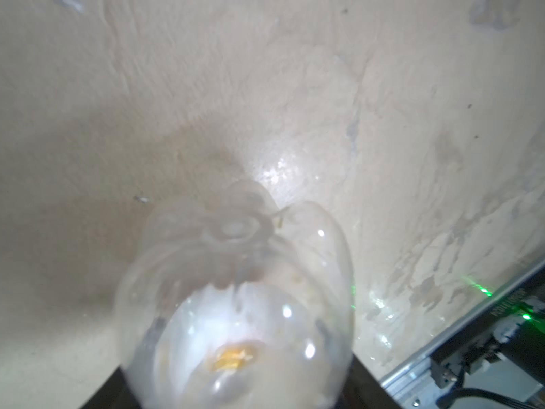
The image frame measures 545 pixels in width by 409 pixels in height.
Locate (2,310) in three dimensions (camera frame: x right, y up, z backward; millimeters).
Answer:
(-97, -36, -70)

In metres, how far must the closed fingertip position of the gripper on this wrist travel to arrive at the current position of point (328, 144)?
0.082

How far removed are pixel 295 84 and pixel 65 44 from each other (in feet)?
0.231

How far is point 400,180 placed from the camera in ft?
0.433

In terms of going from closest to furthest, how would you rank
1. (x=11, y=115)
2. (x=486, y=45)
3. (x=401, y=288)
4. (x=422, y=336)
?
(x=11, y=115) < (x=486, y=45) < (x=401, y=288) < (x=422, y=336)

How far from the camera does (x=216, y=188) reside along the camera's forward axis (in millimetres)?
87

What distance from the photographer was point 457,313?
0.814 feet

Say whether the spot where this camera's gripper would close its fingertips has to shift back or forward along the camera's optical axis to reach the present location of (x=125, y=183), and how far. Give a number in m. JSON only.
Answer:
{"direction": "back", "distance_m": 0.023}

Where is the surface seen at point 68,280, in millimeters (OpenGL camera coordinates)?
(-76, -26, -76)

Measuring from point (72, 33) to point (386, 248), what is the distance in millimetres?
171

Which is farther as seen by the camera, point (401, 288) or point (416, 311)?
point (416, 311)

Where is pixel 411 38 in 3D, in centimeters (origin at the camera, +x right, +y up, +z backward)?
(5.5, 6.3, -9.9)

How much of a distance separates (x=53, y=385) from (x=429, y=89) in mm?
209

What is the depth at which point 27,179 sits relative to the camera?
0.193 feet

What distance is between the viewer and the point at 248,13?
0.069 meters

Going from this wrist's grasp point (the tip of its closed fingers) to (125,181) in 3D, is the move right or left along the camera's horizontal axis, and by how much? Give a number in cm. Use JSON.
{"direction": "left", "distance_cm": 3.5}

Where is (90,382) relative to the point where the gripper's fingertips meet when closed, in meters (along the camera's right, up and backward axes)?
(-0.070, -0.030, -0.004)

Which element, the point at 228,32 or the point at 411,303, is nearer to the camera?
the point at 228,32

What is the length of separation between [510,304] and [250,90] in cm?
34.2

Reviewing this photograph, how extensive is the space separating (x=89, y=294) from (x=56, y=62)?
0.076 metres

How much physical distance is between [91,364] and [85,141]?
95 millimetres

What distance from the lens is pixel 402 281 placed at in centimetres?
17.8

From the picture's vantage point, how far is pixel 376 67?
0.319 ft

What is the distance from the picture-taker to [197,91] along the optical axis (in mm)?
71

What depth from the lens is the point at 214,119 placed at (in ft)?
0.252

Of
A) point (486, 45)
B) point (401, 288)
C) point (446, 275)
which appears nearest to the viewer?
point (486, 45)
